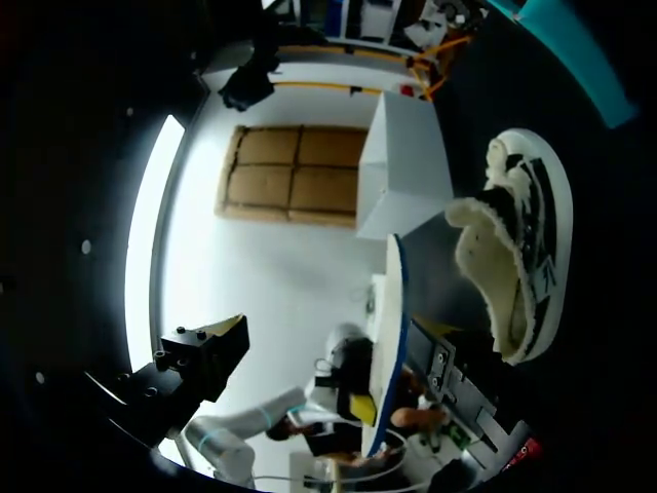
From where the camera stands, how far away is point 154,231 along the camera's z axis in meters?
1.47

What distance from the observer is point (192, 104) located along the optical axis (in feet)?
5.80

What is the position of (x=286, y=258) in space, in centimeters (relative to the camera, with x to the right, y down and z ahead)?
(-30.4, 11.6, 160.0)

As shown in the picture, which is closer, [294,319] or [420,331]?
[420,331]

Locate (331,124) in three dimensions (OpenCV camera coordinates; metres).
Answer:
(0.028, -1.007, 1.670)

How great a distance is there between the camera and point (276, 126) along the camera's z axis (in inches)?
63.18

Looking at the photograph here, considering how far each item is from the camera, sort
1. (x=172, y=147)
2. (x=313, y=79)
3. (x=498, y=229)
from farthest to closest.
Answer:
(x=313, y=79) > (x=172, y=147) > (x=498, y=229)

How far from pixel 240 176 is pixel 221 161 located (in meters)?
0.38

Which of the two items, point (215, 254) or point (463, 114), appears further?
point (215, 254)

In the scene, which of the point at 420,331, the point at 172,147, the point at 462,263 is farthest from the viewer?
the point at 172,147

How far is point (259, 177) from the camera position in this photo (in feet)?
5.09

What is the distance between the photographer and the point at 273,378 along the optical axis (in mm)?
1486

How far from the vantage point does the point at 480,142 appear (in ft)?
0.89

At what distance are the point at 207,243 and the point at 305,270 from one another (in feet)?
2.82

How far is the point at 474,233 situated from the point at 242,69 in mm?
1669

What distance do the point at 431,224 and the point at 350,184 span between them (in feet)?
3.66

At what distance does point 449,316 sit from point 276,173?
1.50 metres

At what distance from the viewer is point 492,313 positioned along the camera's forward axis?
0.18 meters

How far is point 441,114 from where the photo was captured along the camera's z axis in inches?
15.51

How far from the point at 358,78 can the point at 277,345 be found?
2490mm

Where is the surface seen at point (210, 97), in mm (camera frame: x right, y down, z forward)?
(-1360, -1693, 1842)

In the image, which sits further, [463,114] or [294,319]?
[294,319]

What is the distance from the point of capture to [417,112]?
1.355 ft
